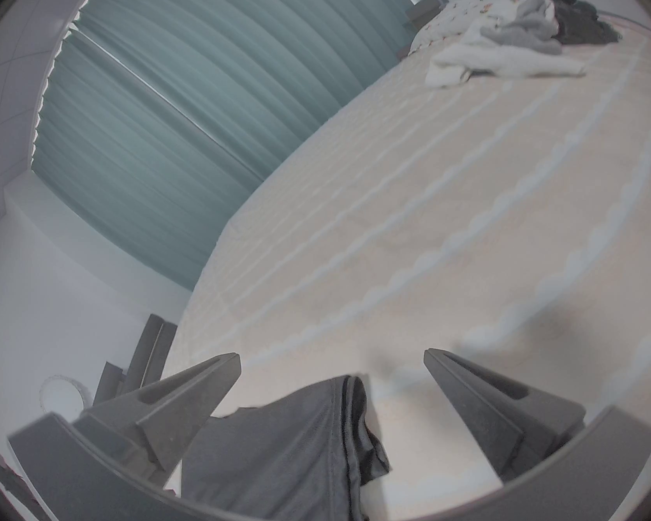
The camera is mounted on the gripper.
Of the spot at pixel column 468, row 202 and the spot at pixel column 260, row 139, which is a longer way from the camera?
the spot at pixel column 260, row 139
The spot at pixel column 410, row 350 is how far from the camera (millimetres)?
133 millimeters
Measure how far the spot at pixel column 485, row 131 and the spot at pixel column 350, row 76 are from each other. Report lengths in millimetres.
1354 millimeters
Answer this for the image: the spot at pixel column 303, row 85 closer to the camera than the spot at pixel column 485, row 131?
no
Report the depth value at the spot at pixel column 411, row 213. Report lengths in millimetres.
202 millimeters
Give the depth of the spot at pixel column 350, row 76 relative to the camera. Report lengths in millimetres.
1031 millimeters
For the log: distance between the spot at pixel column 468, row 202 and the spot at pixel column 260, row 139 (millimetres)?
1475 millimeters
